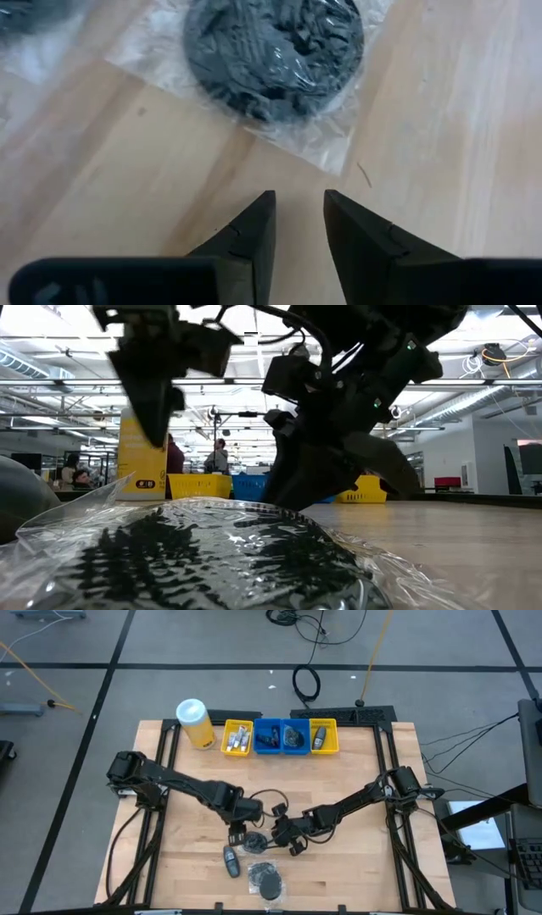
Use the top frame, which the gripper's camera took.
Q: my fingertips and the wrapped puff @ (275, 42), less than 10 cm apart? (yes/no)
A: yes
